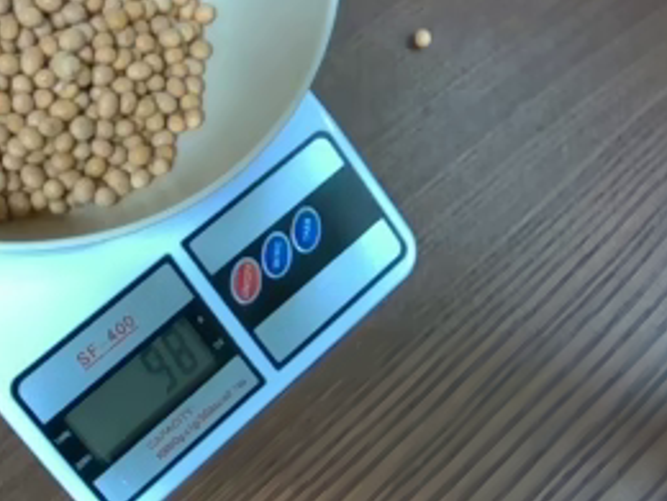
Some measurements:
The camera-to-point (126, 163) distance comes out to ten inches.
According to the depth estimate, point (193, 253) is eleven inches from the camera.
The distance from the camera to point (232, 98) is nine inches.
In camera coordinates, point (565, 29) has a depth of fifteen inches.
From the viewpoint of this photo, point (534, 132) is fourteen inches away.
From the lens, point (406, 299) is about thirteen inches away.
